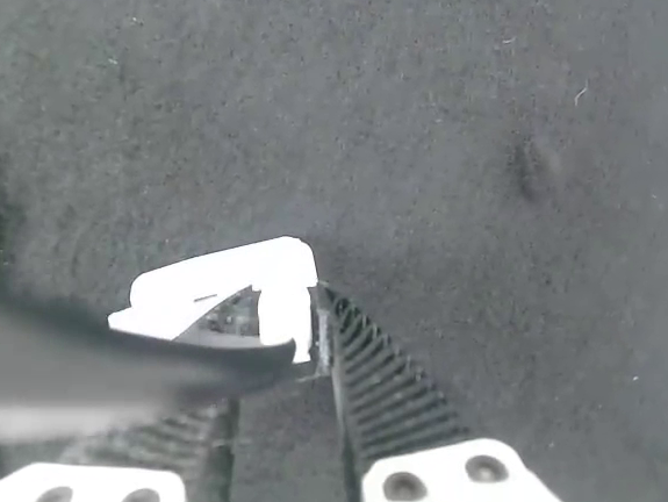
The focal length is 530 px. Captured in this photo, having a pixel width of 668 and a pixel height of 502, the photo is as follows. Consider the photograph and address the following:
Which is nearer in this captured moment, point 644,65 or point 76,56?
point 76,56

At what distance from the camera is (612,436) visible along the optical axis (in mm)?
186

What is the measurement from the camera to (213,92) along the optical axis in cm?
15.3

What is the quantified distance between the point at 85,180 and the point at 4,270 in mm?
33

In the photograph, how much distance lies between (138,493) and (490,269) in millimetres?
130

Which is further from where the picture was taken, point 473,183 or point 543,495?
point 473,183

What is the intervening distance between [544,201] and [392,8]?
7.9 centimetres

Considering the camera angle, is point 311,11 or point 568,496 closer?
point 311,11

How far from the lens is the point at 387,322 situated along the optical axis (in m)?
0.168

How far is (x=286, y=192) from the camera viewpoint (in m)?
0.159

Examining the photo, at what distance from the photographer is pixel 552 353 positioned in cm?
18.0

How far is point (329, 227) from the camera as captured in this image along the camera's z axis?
0.162 metres

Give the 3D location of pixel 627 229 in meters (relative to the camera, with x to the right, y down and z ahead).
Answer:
(0.100, -0.007, 0.182)

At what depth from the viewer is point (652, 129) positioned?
7.13 inches

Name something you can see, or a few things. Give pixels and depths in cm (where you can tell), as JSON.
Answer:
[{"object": "black cord", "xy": [98, 364]}, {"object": "white plug", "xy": [220, 280], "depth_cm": 13.9}]

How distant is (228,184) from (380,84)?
5.6 cm

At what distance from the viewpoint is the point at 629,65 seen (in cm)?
17.8

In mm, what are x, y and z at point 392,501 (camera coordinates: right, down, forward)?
(8, 34, 74)
